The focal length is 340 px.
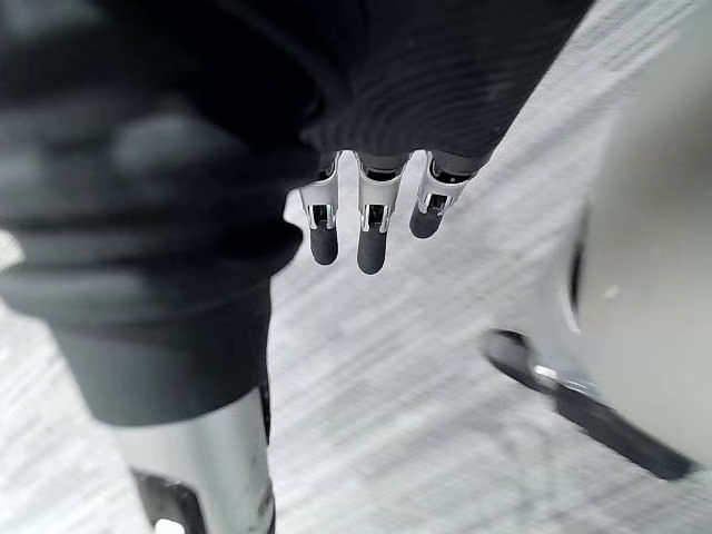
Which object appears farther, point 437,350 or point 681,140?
point 437,350

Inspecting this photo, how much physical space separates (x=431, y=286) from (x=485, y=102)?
0.545 m

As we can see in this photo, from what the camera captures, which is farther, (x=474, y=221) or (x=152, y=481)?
(x=474, y=221)

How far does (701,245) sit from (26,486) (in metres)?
1.624

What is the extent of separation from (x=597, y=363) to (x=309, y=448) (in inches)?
23.51

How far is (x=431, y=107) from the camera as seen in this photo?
2.68 inches

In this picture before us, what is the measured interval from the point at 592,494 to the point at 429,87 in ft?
1.998

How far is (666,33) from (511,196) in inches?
13.44

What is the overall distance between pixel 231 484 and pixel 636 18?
829 millimetres

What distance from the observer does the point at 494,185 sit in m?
0.584

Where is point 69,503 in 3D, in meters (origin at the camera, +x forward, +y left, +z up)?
(0.923, 0.775, -0.629)

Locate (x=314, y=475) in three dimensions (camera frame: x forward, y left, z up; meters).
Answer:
(0.627, 0.060, -0.367)

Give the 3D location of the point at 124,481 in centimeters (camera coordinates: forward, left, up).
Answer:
(84.1, 56.0, -51.0)

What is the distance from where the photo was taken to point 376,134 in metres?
0.076

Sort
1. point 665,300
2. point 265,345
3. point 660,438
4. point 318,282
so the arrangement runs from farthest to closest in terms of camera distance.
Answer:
1. point 318,282
2. point 660,438
3. point 665,300
4. point 265,345

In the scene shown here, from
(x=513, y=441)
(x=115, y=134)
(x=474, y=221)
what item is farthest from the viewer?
(x=474, y=221)

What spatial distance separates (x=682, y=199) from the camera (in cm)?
11.2

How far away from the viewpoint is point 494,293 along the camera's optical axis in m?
0.551

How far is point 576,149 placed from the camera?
1.765ft

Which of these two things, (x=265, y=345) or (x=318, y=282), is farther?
(x=318, y=282)

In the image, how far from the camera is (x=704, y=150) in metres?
0.110

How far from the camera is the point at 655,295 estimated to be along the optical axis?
0.117 meters

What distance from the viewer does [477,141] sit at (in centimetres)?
8.3
